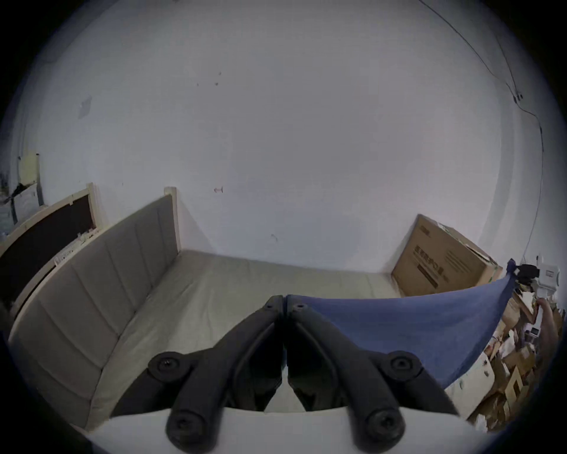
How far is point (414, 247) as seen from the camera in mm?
918

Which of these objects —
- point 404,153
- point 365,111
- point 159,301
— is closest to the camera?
point 159,301

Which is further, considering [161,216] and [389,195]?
[389,195]

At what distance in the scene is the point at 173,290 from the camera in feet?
2.101

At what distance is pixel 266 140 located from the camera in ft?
2.360

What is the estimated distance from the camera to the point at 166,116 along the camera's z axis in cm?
61.5

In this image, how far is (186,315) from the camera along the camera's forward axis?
55.2cm

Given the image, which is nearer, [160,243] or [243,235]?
[160,243]

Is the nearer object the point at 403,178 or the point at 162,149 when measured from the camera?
the point at 162,149

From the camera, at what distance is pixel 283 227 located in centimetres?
91.5

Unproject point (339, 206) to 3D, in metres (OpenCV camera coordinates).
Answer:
(0.301, -0.117, 0.870)

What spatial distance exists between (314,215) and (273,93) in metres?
0.655

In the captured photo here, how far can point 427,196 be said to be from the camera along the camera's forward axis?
2.772 ft

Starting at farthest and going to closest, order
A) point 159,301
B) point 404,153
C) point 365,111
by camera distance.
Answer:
point 404,153 > point 365,111 > point 159,301

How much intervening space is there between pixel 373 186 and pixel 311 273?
617 mm

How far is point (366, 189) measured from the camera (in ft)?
2.723

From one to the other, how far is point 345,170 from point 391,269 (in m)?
0.853

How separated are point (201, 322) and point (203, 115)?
0.930 meters

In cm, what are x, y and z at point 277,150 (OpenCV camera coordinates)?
(-2.8, -36.7, 74.1)

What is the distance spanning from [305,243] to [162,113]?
1.109 meters

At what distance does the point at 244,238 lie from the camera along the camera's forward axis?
939mm

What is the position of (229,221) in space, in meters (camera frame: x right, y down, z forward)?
(-0.298, -0.034, 0.891)

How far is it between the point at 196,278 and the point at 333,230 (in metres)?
0.785
